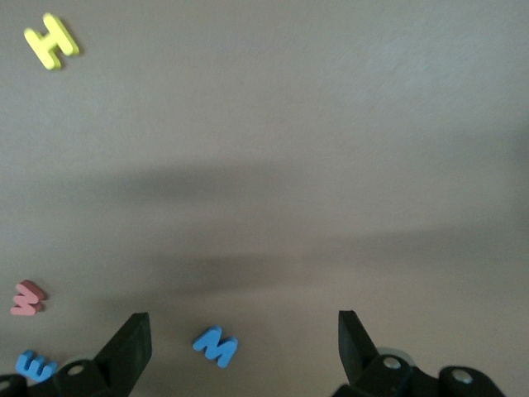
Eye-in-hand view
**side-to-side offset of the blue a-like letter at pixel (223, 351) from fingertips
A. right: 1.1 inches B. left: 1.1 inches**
B. left: 1.1 inches

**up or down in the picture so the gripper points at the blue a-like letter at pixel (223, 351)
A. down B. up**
A. down

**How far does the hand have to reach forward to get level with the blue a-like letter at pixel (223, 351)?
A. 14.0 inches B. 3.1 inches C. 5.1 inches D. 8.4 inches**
C. 5.1 inches

